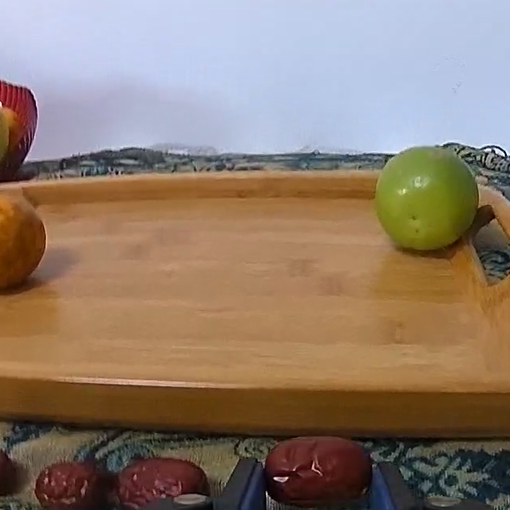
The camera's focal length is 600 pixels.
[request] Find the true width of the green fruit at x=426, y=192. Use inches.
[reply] About 2.2 inches, judging by the image.
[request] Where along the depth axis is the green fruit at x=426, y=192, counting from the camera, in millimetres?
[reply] 306 millimetres or so.
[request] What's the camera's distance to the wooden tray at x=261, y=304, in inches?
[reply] About 11.2 inches from the camera.
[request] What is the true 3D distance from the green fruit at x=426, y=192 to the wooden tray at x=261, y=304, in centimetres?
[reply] Looks like 10.5 centimetres.
